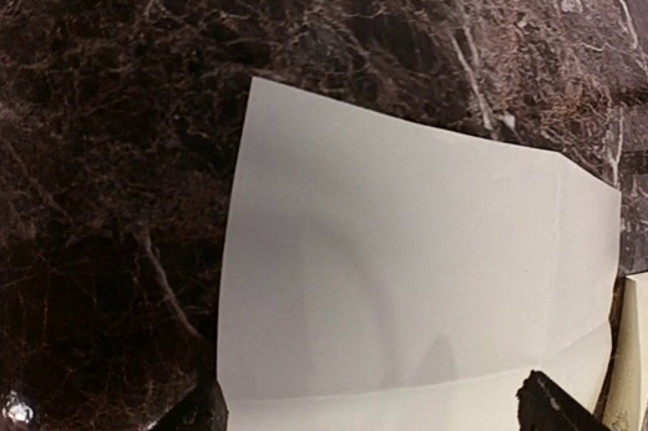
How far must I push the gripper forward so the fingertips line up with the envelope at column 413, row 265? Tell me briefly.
6.2 cm or so.

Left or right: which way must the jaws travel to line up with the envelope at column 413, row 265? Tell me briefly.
Right, that's it.

